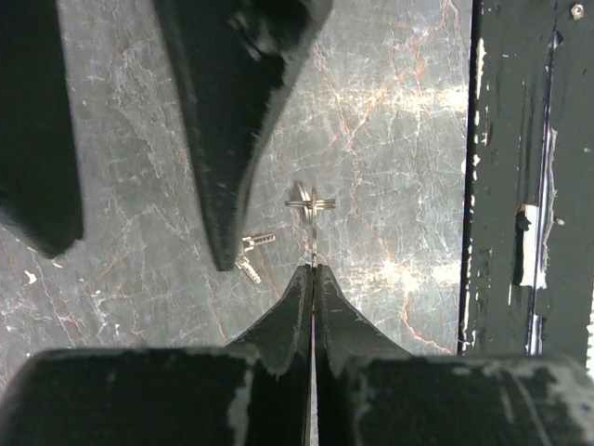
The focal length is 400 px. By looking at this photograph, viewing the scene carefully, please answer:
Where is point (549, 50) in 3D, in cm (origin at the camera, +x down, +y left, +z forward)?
(-13.8, -20.3, 30.9)

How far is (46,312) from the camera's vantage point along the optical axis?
1.085 ft

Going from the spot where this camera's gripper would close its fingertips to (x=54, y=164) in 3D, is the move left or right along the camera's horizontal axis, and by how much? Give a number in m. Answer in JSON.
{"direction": "left", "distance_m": 0.064}

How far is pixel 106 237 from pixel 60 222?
238 millimetres

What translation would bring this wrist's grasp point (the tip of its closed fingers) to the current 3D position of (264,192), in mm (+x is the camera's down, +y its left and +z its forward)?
(-43, 32, 173)

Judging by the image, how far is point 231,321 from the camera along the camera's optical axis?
0.335m

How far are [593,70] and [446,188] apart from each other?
15.2 centimetres

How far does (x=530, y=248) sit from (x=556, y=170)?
2.69 inches

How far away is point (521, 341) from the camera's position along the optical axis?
34.0 centimetres

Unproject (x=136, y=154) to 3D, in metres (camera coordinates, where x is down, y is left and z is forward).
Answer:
(-0.053, 0.123, 0.316)

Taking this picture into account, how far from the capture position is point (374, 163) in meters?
0.320

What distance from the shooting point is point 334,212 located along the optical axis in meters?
0.325

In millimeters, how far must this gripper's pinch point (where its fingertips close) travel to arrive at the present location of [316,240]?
177

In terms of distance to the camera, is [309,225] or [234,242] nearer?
[234,242]

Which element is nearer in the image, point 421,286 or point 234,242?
point 234,242

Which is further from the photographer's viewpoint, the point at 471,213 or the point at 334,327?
the point at 471,213

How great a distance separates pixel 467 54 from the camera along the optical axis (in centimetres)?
31.1

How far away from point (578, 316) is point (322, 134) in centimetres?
27.4

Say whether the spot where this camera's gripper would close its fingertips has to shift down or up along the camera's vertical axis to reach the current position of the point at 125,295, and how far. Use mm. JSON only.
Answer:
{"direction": "down", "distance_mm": 40}

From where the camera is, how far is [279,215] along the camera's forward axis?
1.064 ft

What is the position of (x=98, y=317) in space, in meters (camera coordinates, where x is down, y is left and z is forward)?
(0.076, 0.160, 0.332)

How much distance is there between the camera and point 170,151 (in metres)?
0.317

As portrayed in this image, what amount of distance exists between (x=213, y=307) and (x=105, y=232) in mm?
103

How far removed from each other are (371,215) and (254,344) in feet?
0.842

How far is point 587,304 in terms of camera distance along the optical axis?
0.336 meters
